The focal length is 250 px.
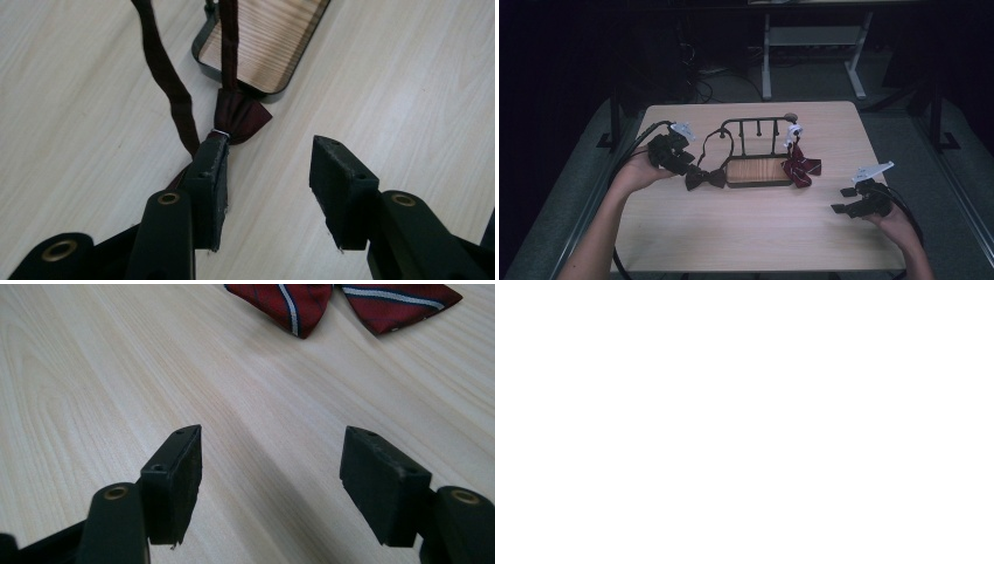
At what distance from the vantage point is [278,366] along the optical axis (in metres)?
0.16

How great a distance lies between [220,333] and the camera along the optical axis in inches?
7.03

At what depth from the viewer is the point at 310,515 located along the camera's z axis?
0.13m

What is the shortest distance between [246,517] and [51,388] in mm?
165

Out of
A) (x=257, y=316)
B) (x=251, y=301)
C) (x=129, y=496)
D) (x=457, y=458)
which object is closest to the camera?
(x=129, y=496)

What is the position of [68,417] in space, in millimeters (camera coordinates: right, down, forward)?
(-119, -4, 168)

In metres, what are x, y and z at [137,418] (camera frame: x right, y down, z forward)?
(-0.070, -0.003, 0.161)

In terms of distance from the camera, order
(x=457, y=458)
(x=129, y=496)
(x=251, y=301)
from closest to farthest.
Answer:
1. (x=129, y=496)
2. (x=457, y=458)
3. (x=251, y=301)

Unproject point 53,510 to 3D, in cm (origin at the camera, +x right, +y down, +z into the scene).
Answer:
(-11.1, 5.0, 14.5)

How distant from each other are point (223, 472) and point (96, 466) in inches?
3.10

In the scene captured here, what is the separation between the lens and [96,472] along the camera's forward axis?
151 millimetres

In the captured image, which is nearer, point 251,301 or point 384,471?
point 384,471

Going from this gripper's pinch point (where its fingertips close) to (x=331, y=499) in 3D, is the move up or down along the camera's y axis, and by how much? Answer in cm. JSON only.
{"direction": "down", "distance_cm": 3.2}

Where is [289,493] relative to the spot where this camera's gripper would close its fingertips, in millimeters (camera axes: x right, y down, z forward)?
(13, 30, 21)

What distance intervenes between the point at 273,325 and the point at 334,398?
0.223ft

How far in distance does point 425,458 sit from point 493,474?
3.0 centimetres

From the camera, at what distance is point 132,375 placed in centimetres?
17.5

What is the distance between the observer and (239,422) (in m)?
0.15

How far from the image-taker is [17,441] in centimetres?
16.6

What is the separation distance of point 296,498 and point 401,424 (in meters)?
0.07

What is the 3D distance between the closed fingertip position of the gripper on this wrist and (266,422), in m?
0.04

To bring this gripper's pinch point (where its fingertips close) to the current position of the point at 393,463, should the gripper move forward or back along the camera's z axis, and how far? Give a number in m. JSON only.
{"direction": "back", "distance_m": 0.043}

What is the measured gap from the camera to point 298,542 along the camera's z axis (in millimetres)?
124

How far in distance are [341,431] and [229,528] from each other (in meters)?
0.08

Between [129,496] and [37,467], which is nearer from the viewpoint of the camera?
[129,496]

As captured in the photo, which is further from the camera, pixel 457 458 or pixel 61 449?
pixel 61 449

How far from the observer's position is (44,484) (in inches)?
5.99
